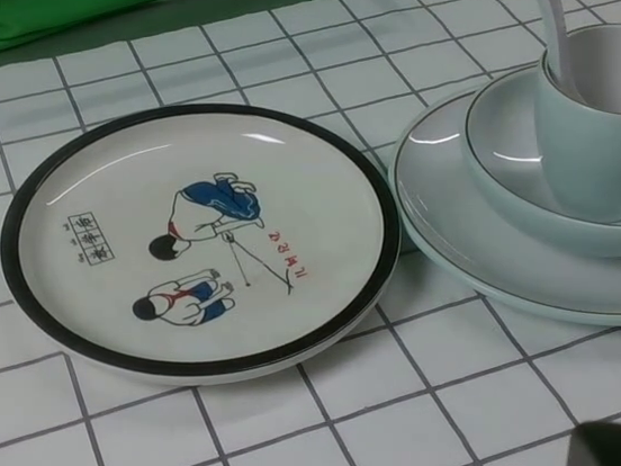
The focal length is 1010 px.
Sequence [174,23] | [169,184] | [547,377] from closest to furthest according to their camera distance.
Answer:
[547,377]
[169,184]
[174,23]

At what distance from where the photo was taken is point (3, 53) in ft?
2.05

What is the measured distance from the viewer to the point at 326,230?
1.653 ft

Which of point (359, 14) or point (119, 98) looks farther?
point (359, 14)

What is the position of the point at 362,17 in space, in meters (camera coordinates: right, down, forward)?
(0.033, -0.139, 0.658)

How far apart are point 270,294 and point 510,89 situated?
16.4 centimetres

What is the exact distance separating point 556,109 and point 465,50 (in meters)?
0.18

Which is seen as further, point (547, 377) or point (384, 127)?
point (384, 127)

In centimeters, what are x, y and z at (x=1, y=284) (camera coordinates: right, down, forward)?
(-14.9, 2.5, 48.3)

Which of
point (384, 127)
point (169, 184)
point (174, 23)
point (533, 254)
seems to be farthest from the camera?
point (174, 23)

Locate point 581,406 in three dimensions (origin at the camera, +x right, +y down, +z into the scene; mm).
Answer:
(114, 74, 438)

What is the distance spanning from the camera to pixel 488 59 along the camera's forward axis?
0.63m

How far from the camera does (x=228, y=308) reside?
1.529 ft

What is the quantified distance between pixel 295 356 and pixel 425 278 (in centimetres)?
9.4

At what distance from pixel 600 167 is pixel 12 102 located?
13.01 inches

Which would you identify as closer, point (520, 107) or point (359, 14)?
point (520, 107)

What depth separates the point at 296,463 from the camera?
0.41m

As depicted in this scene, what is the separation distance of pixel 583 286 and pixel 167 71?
0.923ft

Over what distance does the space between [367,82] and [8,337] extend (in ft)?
0.87

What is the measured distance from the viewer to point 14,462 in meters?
0.41

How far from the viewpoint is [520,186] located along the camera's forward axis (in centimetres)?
51.0

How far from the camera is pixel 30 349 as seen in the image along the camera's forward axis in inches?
17.88

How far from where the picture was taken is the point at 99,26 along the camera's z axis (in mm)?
648
